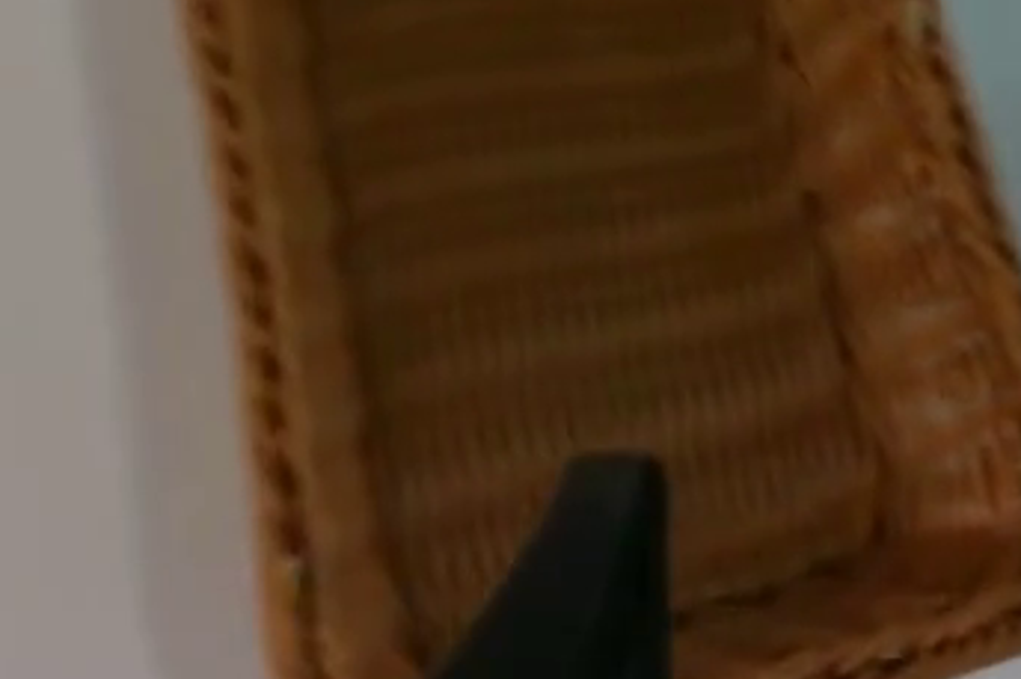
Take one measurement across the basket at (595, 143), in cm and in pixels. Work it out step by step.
Physical span ≈ 18.3 cm
Opposite edges: (223, 225), (972, 120)
Span in the image = √((972 - 223)² + (225 - 120)²) = 756 px
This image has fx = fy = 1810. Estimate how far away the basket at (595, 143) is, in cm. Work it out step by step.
Depth = focal length · physical span / span in the image = 1810 · 18.3 / 756 = 43.8 cm
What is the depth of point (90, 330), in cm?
44.5
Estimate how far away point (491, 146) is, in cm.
47.5
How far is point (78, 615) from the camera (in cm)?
41.7
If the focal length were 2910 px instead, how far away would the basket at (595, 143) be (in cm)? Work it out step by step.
Depth = focal length · physical span / span in the image = 2910 · 18.3 / 756 = 70.4 cm
